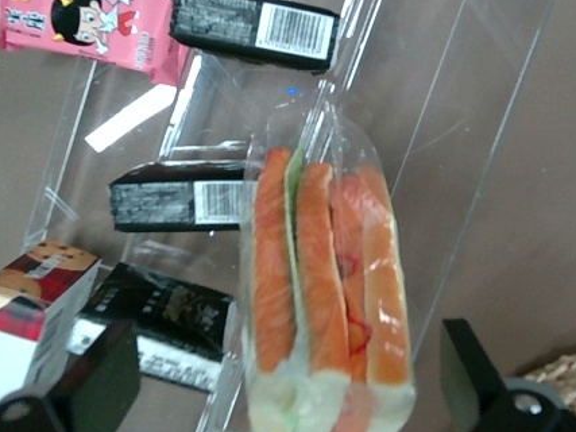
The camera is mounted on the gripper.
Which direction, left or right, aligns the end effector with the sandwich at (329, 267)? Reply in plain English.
Right, that's it.
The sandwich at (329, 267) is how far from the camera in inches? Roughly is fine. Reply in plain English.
Looks like 6 in.
